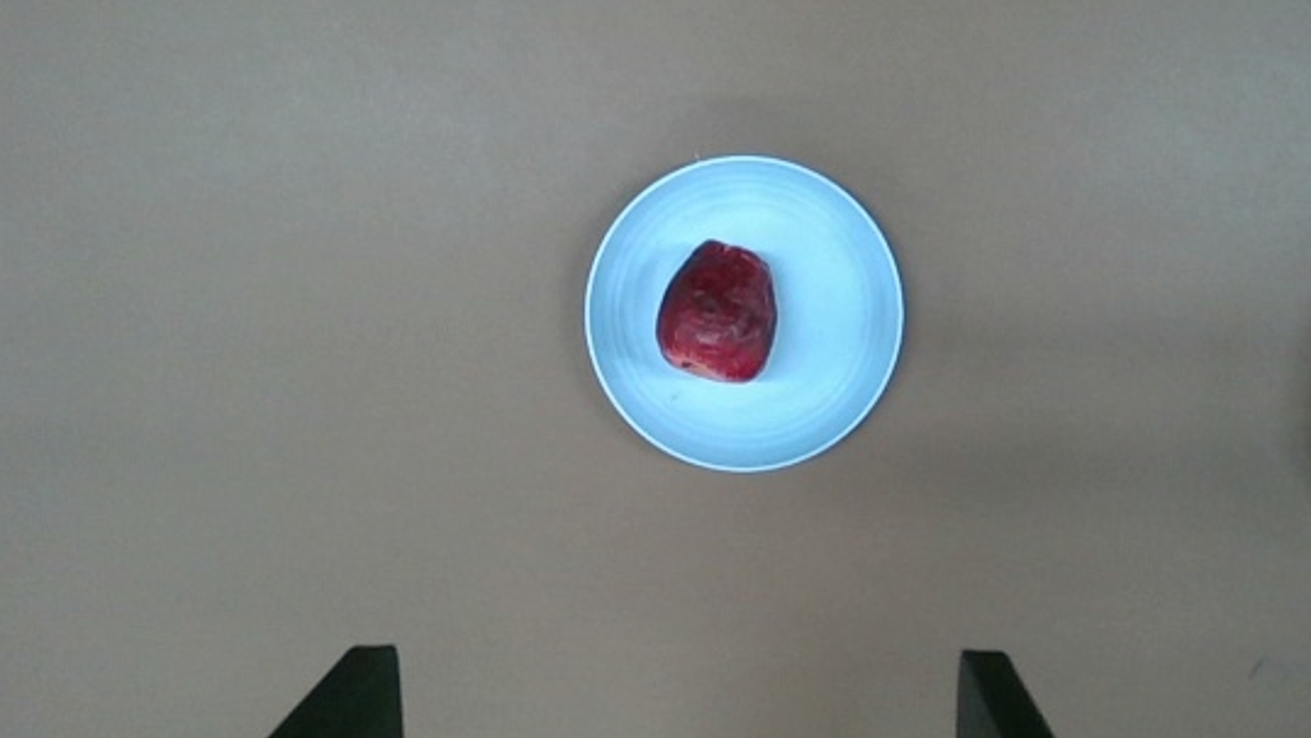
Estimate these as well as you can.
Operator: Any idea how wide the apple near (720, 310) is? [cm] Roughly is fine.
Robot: 6 cm.
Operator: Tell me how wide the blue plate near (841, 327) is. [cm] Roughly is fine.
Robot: 20 cm.
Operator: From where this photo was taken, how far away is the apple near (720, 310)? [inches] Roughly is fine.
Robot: 21 in.
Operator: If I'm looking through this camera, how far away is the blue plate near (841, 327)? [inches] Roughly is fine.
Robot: 24 in.
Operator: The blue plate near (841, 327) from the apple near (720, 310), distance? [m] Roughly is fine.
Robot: 0.11 m.
